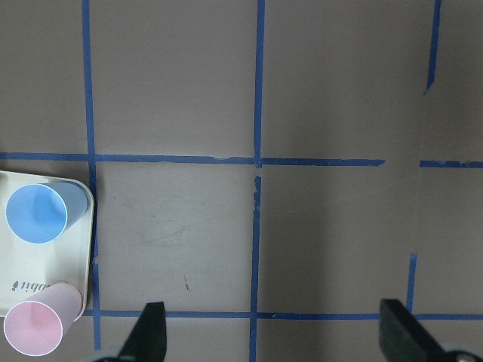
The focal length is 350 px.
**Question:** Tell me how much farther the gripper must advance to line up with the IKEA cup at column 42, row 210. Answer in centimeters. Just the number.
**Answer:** 32.5

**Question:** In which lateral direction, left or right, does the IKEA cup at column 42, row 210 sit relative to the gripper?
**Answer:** left

